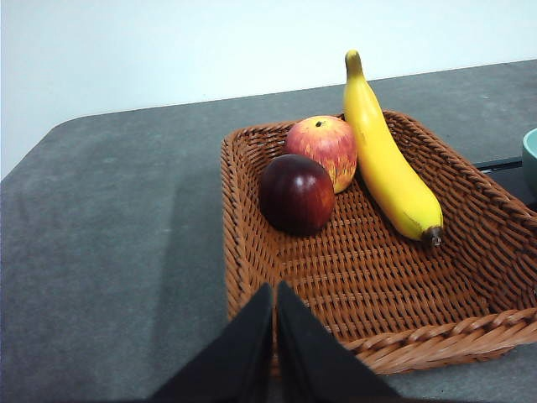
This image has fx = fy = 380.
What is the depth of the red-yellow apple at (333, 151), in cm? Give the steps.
Real size ≈ 6.9 cm
Opposite edges: (299, 122), (355, 170)
Size in pixels = √((355 - 299)² + (170 - 122)²) = 74 px
Depth = focal length · real size / size in pixels = 380 · 6.9 / 74 = 35.4 cm
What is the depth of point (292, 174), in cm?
30.0
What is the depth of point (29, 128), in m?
0.668
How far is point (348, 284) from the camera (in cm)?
27.6
